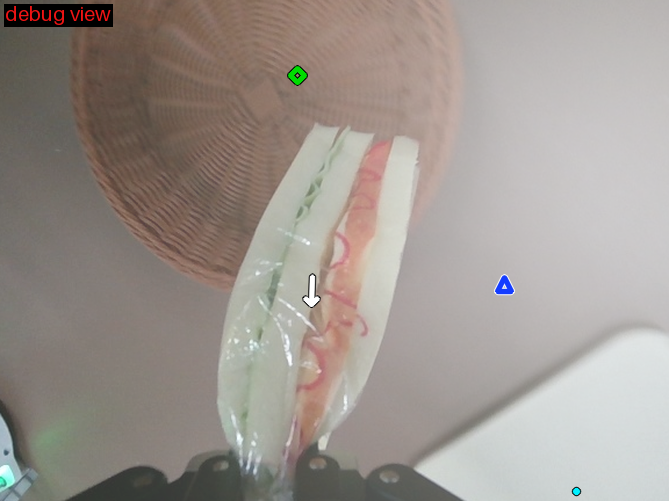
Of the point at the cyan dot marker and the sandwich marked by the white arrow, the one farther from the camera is the point at the cyan dot marker.
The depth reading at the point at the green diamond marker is 34.4 cm.
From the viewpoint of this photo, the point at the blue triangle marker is 35.7 cm away.
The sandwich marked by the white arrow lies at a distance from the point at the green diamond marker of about 25.7 cm.
